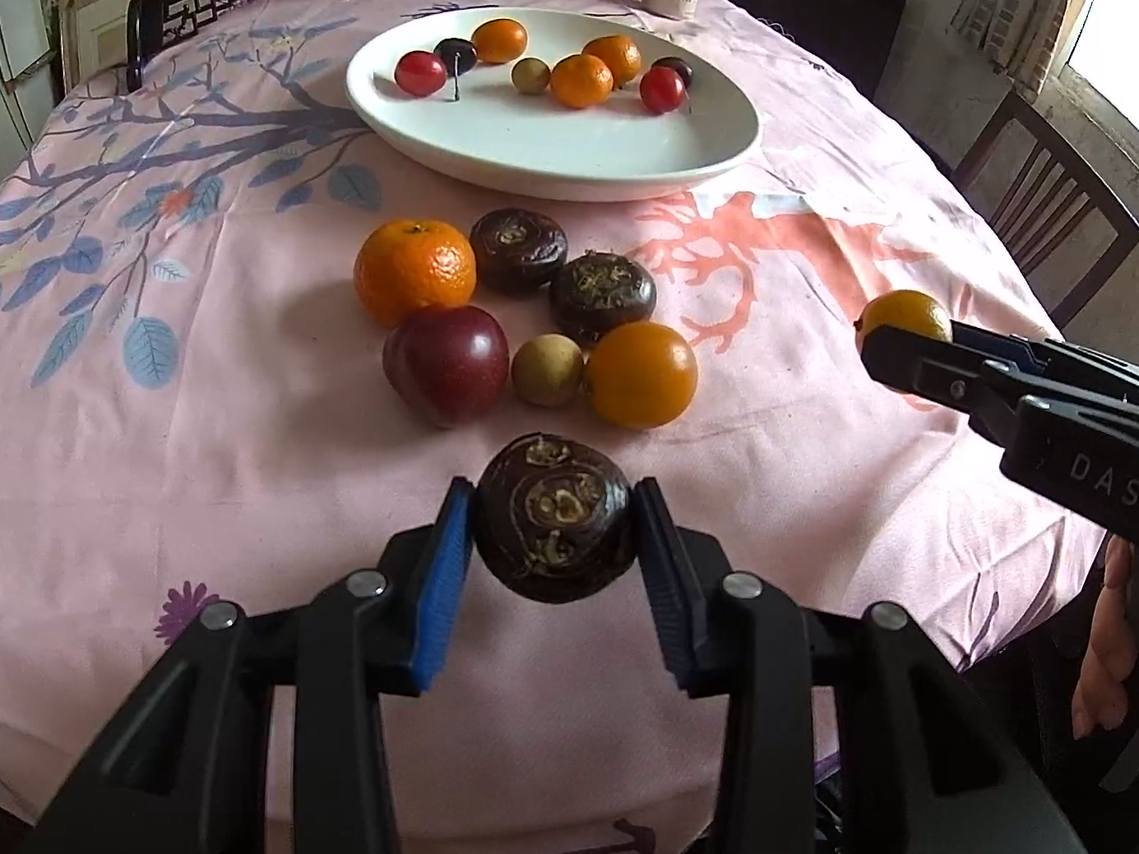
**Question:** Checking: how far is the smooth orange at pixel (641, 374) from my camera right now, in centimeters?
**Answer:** The range from the camera to the smooth orange at pixel (641, 374) is 15.4cm.

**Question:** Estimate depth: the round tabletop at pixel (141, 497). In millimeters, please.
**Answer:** The round tabletop at pixel (141, 497) has a depth from the camera of 129mm.

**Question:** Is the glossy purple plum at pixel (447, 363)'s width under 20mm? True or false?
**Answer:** False.

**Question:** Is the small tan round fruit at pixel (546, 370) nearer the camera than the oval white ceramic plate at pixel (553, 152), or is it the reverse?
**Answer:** Checking the small tan round fruit at pixel (546, 370) against the oval white ceramic plate at pixel (553, 152), the one with less depth is the small tan round fruit.

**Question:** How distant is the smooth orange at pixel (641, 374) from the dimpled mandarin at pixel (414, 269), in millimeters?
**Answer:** The real-world distance between the dimpled mandarin at pixel (414, 269) and the smooth orange at pixel (641, 374) is approximately 82mm.

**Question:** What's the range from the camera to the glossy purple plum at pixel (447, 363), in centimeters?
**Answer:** From where the picture was taken, the glossy purple plum at pixel (447, 363) is about 14.5cm away.

